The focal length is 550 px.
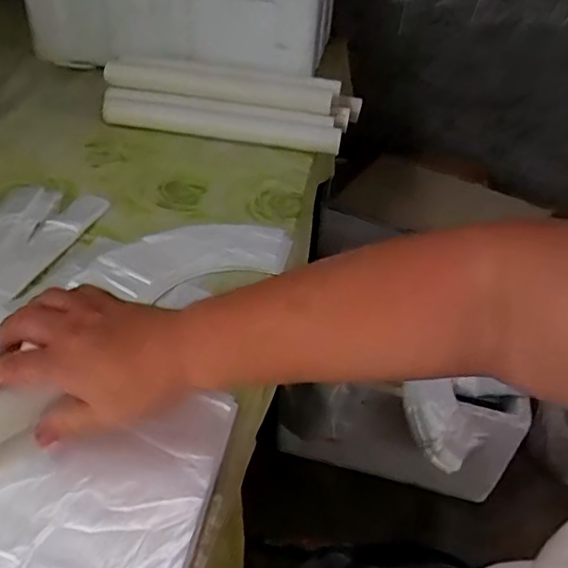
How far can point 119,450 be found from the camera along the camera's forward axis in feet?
1.35

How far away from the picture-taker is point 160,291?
57.0cm

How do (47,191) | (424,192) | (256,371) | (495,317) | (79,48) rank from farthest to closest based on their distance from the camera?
1. (424,192)
2. (79,48)
3. (47,191)
4. (256,371)
5. (495,317)

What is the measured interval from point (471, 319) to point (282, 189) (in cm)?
47.3

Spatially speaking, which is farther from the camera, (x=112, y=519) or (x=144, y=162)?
(x=144, y=162)

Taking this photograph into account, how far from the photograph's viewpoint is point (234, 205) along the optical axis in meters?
0.73

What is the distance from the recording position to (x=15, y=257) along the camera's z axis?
587 mm

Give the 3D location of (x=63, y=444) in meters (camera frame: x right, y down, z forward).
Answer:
(-0.159, 0.116, 0.404)

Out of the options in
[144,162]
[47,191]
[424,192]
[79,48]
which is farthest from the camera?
[424,192]

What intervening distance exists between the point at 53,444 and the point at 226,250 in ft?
0.91

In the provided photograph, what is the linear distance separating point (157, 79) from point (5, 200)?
12.32 inches

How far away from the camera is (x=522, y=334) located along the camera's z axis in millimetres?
329

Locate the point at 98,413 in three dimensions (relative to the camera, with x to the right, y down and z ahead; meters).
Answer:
(-0.127, 0.089, 0.381)

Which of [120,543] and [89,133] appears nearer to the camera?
[120,543]

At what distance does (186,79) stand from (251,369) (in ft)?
2.06

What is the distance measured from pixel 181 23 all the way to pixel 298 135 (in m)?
0.34

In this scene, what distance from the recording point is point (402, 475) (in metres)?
1.12

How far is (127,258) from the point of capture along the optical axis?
58.2cm

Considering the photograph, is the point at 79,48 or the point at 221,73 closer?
the point at 221,73

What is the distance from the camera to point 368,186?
4.688 feet

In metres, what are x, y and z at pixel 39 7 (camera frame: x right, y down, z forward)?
(-0.421, -0.476, 0.953)

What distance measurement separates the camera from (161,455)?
40.9 centimetres

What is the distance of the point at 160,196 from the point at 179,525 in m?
0.44
